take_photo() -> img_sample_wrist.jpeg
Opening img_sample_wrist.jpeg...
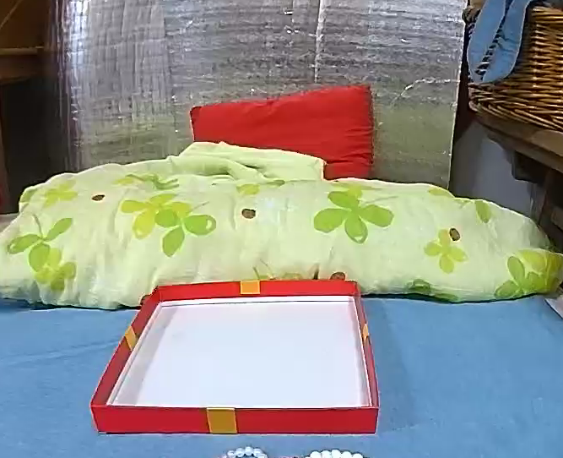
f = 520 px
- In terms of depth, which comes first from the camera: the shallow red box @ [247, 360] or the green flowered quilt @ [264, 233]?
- The shallow red box
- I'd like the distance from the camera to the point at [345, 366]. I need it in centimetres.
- 52.6 centimetres
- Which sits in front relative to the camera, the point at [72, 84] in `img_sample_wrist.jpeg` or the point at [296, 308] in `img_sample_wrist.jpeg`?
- The point at [296, 308] in `img_sample_wrist.jpeg`
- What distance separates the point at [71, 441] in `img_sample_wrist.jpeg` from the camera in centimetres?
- 43.2 centimetres
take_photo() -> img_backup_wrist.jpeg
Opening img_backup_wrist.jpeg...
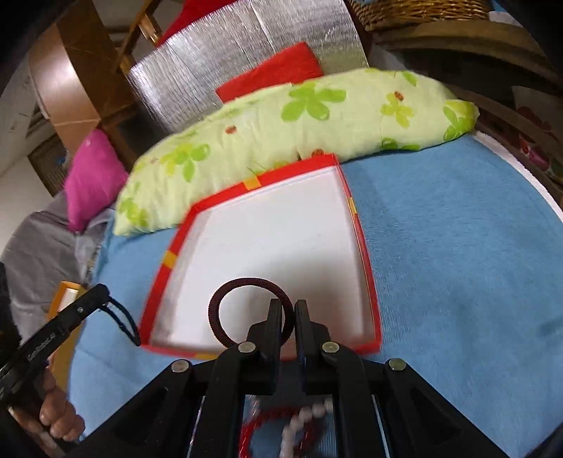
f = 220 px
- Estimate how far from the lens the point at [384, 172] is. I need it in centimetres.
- 26.8 centimetres
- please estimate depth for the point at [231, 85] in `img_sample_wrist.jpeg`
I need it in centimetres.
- 123.2 centimetres
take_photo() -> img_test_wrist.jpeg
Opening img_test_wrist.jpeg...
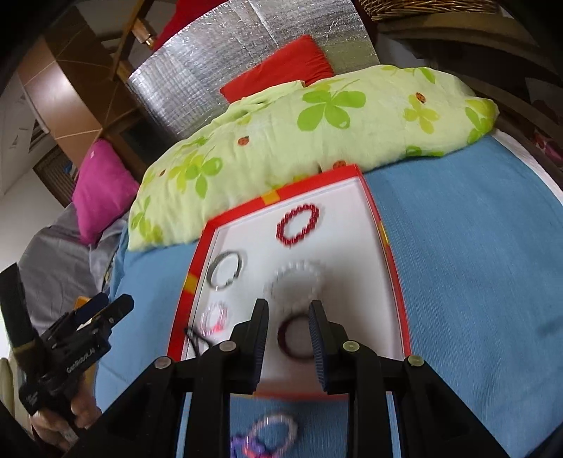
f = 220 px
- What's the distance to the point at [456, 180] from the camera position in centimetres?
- 21.0 centimetres
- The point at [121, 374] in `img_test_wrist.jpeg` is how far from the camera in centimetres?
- 28.9 centimetres
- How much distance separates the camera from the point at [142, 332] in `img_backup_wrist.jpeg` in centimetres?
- 21.5 centimetres
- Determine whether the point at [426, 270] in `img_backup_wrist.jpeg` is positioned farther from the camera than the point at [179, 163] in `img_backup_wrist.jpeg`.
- No
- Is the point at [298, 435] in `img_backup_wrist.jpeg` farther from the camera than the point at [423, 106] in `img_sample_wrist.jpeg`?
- No
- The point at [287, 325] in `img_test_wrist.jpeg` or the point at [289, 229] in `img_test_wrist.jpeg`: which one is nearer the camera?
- The point at [287, 325] in `img_test_wrist.jpeg`
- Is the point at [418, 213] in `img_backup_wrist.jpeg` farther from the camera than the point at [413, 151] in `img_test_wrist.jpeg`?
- No
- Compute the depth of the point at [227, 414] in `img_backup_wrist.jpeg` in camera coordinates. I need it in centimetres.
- 4.3 centimetres
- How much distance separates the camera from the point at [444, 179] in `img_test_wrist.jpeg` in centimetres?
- 22.0 centimetres
